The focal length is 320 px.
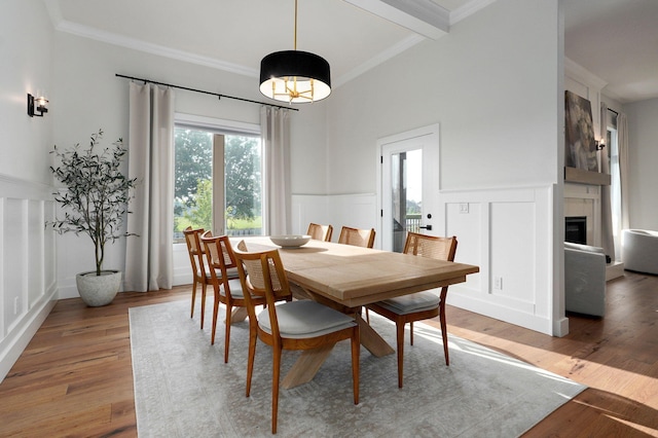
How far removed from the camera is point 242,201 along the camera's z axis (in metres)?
4.89

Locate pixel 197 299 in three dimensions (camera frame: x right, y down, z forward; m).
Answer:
(-1.48, 0.91, 3.62)

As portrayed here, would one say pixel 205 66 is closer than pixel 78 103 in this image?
No

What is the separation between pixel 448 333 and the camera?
2.67 metres

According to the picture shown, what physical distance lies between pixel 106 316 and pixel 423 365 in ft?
9.68

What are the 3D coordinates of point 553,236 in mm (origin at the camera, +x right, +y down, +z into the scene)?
(1853, 148, 2639)

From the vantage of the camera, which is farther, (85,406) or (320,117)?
(320,117)

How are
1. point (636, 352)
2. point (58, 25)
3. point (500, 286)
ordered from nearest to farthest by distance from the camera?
point (636, 352), point (500, 286), point (58, 25)

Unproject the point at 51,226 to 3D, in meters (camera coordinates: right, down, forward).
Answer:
(-3.01, 0.08, 3.47)

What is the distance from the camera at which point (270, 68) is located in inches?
87.7

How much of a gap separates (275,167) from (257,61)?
1.51 m

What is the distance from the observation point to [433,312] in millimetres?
1998

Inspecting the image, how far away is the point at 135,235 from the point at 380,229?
3174mm

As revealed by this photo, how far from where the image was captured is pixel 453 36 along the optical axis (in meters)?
3.47

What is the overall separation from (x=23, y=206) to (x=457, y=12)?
434cm

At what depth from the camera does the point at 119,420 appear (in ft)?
5.16

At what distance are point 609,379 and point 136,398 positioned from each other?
2.74 m

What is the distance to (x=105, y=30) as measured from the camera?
12.5 feet

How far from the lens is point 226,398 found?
1.73 meters

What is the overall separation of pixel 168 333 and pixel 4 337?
97 cm

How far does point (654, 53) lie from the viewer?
14.2 ft

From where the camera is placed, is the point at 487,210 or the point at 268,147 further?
the point at 268,147

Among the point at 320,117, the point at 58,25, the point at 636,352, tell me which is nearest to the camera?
the point at 636,352
